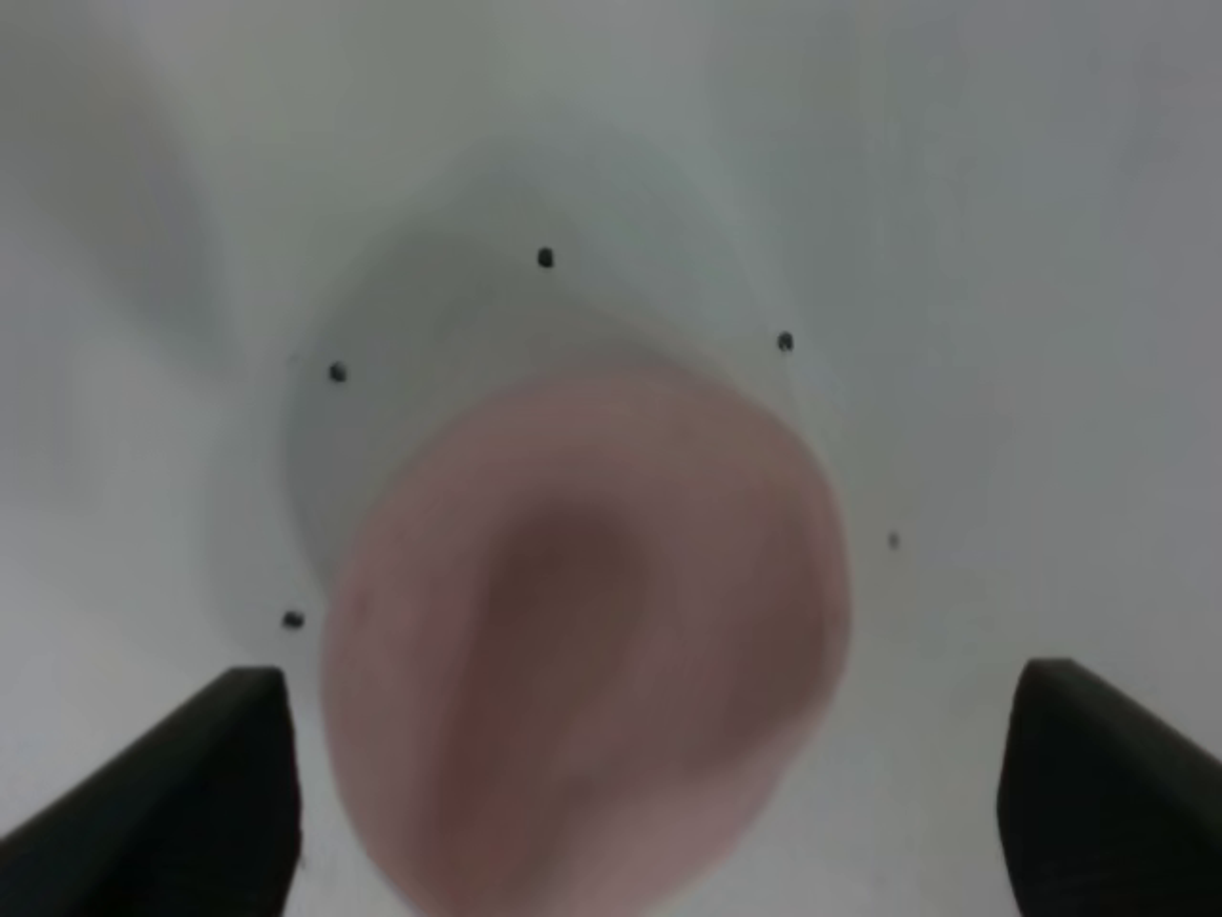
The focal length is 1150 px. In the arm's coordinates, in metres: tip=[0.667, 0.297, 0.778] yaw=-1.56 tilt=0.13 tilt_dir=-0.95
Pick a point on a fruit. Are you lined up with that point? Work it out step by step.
Fruit: pixel (583, 640)
Going straight down, the gripper lands at: (610, 575)
Error right in the image ≈ -0.004 m
Error up in the image ≈ -0.010 m
Image right, in the arm's axes = (cos(yaw), sin(yaw)) = (cos(-1.56), sin(-1.56)) = (0.011, -1.000)
Image up, in the arm's axes = (-sin(yaw), cos(yaw)) = (1.000, 0.011)
Move = error right · image right + error up · image up = -0.004 · (0.011, -1.000) + (-0.010) · (1.000, 0.011) = (-0.010, 0.004) m
New position = tip + move = (0.667, 0.297) + (-0.010, 0.004) = (0.657, 0.301) m
Length of the move = √((-0.010)² + 0.004²) = 0.011 m
Lined up (within 0.02 m)? 0.011 < 0.02, so yes
